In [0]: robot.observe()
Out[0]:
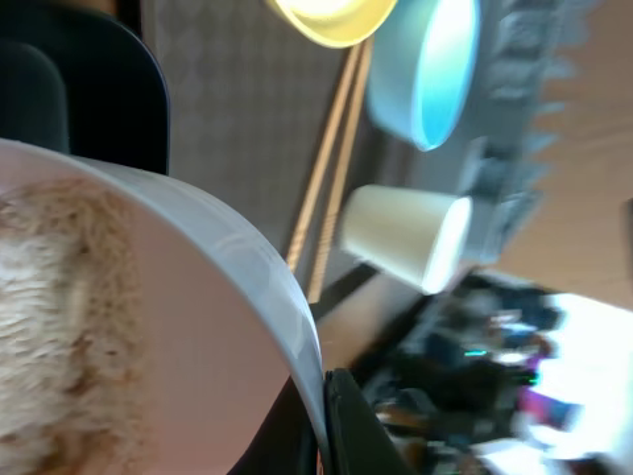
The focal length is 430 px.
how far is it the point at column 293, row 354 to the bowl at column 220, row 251 22 millimeters
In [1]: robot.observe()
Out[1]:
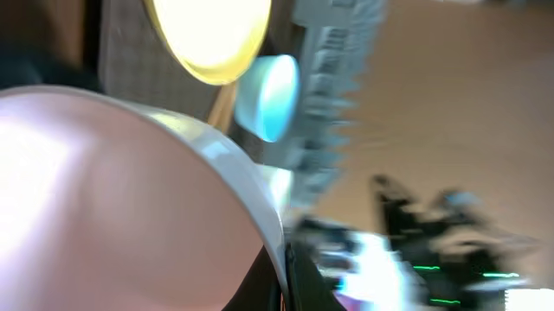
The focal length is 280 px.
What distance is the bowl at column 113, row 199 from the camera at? 112 millimeters
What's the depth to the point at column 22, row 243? 103 millimeters
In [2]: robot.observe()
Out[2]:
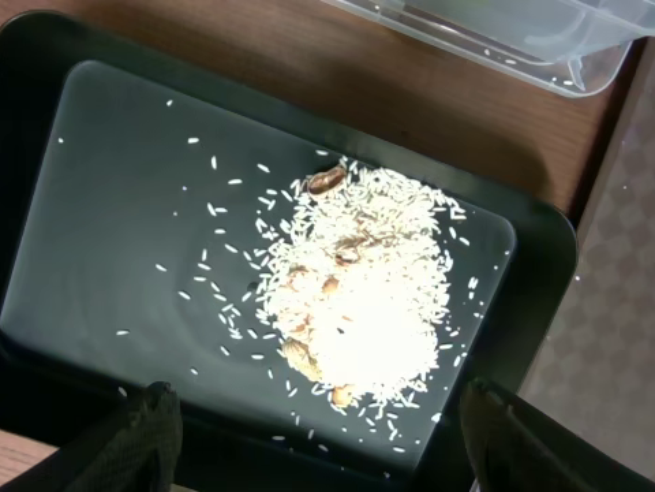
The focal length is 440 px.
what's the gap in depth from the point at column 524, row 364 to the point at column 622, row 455 41 millimeters
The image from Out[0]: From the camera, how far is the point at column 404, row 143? 432 millimeters
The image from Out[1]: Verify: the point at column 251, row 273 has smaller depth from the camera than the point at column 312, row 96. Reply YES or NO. YES
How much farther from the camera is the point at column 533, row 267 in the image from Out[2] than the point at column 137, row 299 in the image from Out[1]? 108 millimeters
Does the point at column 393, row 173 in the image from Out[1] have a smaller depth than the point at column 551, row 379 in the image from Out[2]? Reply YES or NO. NO
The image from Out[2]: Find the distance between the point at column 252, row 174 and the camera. 226 millimeters
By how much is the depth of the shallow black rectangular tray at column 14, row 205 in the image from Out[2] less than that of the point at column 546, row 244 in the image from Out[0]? 691 millimeters
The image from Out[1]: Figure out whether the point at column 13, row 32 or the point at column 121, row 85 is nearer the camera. The point at column 13, row 32
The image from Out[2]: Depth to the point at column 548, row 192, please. 237 millimeters
